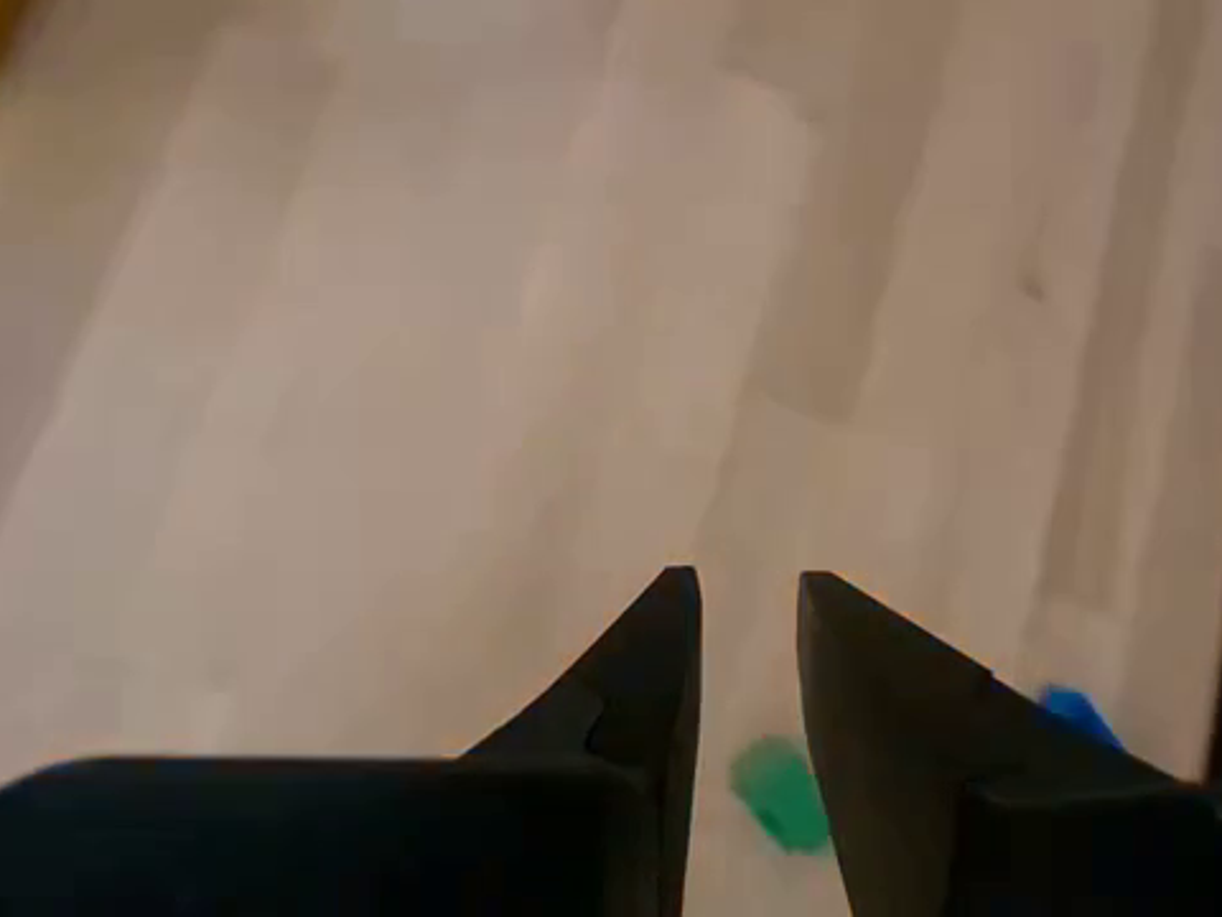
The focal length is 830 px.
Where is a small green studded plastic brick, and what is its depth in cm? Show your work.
Location: (772, 778)
Edge pixels: (752, 747), (821, 851)
Size in pixels = √((821 - 752)² + (851 - 747)²) = 125 px
Real size ≈ 4.4 cm
Distance = focal length × real size / size in pixels = 830 × 4.4 / 125 = 29.2 cm
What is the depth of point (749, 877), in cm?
30.4
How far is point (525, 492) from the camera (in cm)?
31.0
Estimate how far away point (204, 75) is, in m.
0.31
